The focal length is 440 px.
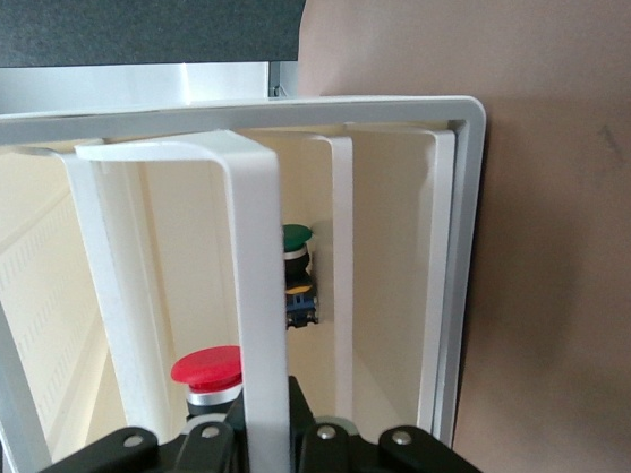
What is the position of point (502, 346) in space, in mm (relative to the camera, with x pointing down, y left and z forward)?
(68, -115, 271)

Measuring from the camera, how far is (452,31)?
0.29 m

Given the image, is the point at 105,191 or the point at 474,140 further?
the point at 474,140

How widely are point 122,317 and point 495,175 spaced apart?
0.23m

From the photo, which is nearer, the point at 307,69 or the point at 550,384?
the point at 550,384

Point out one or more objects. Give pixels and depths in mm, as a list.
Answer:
- green-capped button (296, 239): 332 mm

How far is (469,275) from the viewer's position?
0.30m

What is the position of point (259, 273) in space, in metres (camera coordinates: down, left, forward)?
(0.010, 0.015, 0.116)

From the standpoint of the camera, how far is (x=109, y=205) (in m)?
0.22

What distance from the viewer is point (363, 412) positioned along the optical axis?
0.40 meters

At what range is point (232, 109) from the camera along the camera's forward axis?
8.50 inches

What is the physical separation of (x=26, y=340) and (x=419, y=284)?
25.8cm

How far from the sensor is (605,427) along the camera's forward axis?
0.673 ft

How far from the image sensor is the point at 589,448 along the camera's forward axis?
215 millimetres

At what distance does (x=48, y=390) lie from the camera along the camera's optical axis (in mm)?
279

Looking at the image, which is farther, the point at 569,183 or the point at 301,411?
the point at 569,183

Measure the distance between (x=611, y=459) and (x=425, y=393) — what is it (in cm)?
13.5

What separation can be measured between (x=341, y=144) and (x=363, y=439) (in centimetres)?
16.2
